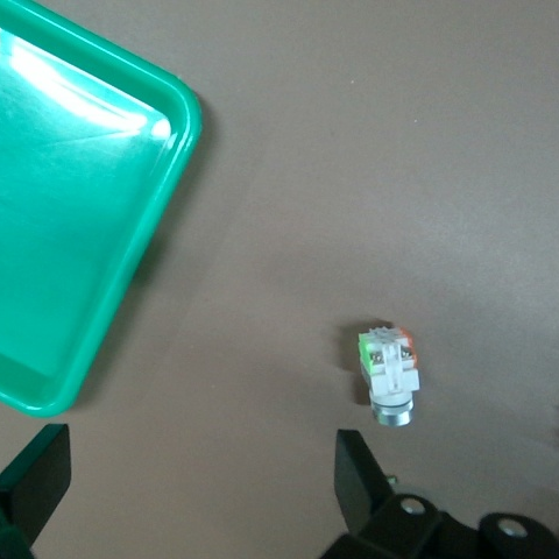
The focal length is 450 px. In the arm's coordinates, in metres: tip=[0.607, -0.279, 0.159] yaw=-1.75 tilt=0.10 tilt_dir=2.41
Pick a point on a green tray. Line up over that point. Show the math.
Green tray: pixel (25, 148)
Spot straight below the gripper: (229, 331)
Error right in the image ≈ -0.136 m
Error up in the image ≈ 0.131 m
Image right, in the arm's axes = (cos(yaw), sin(yaw)) = (cos(-1.75), sin(-1.75)) = (-0.178, -0.984)
Image up, in the arm's axes = (-sin(yaw), cos(yaw)) = (0.984, -0.178)
Move = error right × image right + error up × image up = -0.136 × (-0.178, -0.984) + 0.131 × (0.984, -0.178) = (0.153, 0.111) m
New position = tip + move = (0.607, -0.279) + (0.153, 0.111) = (0.760, -0.168) m
Distance to move = √(0.153² + 0.111²) = 0.189 m
Lined up before the move (within 0.02 m)? 0.189 ≥ 0.02, so no
